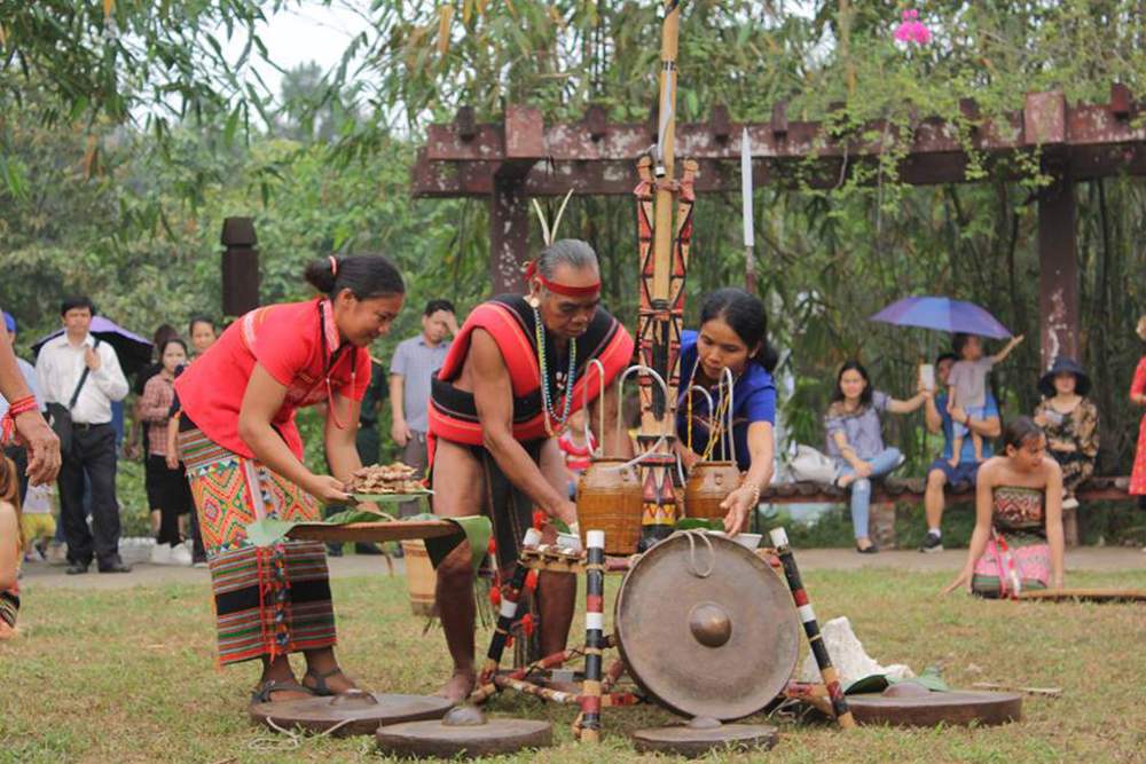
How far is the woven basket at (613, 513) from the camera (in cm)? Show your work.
Edges: (609, 458), (609, 555)
Physical size ≈ 28.3 cm
Size in the image = 555 - 458 = 97 px
Focal length ≈ 1880 px
Distance from the camera = focal length × physical size / size in the image = 1880 × 28.3 / 97 = 548.5 cm
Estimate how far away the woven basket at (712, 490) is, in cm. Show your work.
Edges: (712, 461), (712, 520)
Physical size ≈ 17.9 cm
Size in the image = 520 - 461 = 59 px
Distance from the camera = focal length × physical size / size in the image = 1880 × 17.9 / 59 = 570.4 cm
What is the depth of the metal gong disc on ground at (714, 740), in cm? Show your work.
Edges: (633, 742), (778, 737)
Physical size ≈ 39.1 cm
Size in the image = √((778 - 633)² + (742 - 737)²) = 145 px
Distance from the camera = focal length × physical size / size in the image = 1880 × 39.1 / 145 = 507.0 cm
